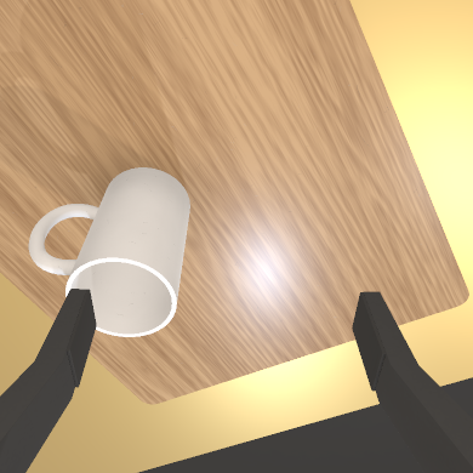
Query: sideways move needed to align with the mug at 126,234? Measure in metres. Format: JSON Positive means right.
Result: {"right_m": -0.058}
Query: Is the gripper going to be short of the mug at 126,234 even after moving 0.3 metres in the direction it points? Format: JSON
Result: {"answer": false}
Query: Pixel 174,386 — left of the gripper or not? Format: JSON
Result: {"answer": true}
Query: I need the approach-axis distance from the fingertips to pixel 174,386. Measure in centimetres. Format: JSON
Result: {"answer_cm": 22.2}
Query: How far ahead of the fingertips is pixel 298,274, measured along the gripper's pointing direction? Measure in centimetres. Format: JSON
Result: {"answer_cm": 21.5}
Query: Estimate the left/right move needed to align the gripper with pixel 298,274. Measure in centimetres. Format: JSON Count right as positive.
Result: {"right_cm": 7.1}
